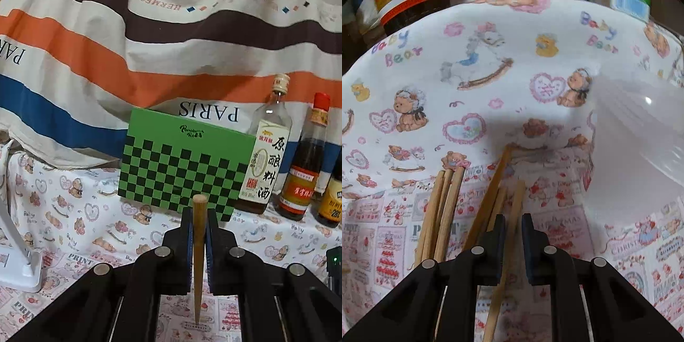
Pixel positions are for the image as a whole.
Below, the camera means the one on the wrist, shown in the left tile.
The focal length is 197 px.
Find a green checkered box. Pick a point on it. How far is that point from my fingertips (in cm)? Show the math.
Where the fingertips would meet: pixel (195, 213), depth ~ 13.1 cm
Green checkered box: pixel (185, 160), depth ~ 26.4 cm
Forward = object depth - fingertip depth = 26.4 - 13.1 = 13.3 cm
Right of the fingertips ~ -1.5 cm
Down from the fingertips ~ -3.8 cm
Straight-line distance = sqrt(forward**2 + right**2 + down**2) = sqrt(13.3**2 + (-1.5)**2 + (-3.8)**2) = 13.9 cm
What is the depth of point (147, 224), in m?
0.308
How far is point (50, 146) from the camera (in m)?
0.275
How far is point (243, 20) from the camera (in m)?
0.274
